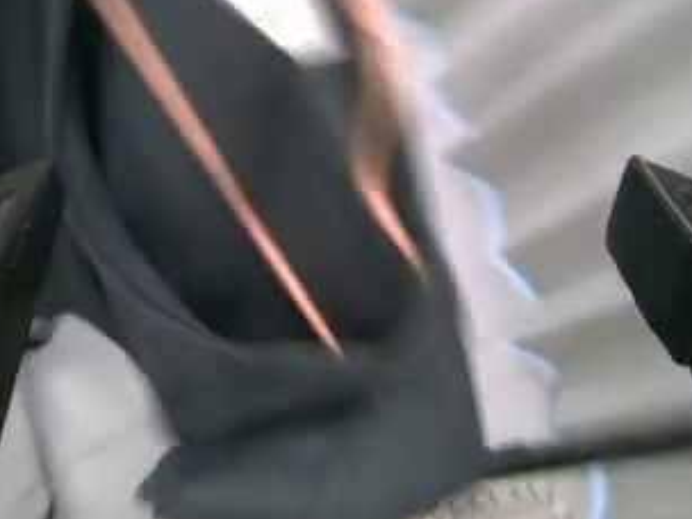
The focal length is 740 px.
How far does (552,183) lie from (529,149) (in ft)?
0.269

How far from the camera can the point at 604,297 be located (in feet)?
4.516

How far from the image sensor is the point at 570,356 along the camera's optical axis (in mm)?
1494

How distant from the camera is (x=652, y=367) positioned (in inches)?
53.11

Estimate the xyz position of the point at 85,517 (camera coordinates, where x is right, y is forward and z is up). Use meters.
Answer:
(-0.362, 1.015, -0.356)

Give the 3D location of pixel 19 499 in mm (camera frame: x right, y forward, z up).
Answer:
(-363, 806, -266)

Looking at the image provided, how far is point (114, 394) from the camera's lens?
3.570ft

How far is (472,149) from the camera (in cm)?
156.9

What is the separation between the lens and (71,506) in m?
1.010

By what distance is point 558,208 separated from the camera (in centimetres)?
146.5

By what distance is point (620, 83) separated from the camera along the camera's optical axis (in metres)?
1.317

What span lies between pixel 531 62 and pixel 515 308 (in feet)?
1.642

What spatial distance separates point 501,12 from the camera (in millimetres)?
1498

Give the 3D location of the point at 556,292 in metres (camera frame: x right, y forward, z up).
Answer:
(0.419, 1.527, -0.063)

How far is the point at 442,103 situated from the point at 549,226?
381mm
